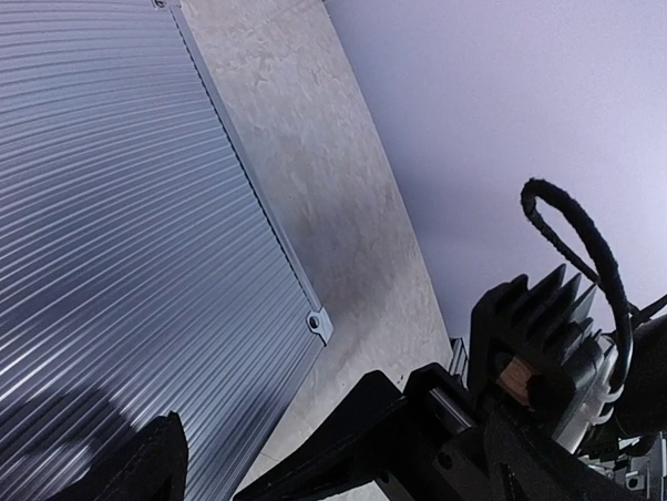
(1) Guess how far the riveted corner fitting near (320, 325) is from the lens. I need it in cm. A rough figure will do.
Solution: 19 cm
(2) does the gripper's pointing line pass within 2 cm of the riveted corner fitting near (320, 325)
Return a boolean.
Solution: false
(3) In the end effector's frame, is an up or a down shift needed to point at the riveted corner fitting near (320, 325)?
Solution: down
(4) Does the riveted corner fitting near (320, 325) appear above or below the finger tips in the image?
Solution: above
